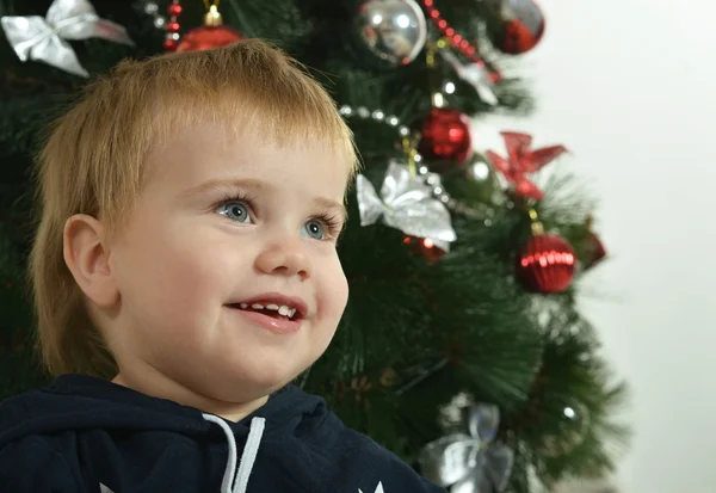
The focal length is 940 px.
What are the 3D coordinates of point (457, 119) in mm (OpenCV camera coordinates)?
(104, -132, 978)

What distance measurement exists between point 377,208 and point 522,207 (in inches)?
11.0

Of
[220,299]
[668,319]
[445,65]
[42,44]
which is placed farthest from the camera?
[668,319]

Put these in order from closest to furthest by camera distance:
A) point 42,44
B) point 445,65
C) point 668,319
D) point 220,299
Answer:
point 220,299
point 42,44
point 445,65
point 668,319

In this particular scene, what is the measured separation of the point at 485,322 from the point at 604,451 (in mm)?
391

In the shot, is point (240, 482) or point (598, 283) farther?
point (598, 283)

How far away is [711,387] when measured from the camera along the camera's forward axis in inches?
63.7

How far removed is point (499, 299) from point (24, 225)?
1.55 feet

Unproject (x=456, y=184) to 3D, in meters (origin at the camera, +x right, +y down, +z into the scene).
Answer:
(0.12, -0.07, 1.11)

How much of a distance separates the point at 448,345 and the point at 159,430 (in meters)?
0.40

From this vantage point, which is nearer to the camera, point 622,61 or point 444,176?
point 444,176

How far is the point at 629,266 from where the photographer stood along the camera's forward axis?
1.70 meters

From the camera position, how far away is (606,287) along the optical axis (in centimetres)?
169

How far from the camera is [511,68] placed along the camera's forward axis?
124 cm

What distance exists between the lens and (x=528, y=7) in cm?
105

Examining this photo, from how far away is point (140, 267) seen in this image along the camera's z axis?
0.62 meters

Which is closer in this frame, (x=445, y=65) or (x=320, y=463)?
(x=320, y=463)

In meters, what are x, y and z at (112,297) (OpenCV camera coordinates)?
(-0.17, 0.04, 0.65)

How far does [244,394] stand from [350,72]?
17.4 inches

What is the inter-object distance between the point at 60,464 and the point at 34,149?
0.40 metres

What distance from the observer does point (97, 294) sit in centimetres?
66

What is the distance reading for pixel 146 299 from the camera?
0.62 m

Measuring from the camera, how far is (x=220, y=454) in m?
0.62
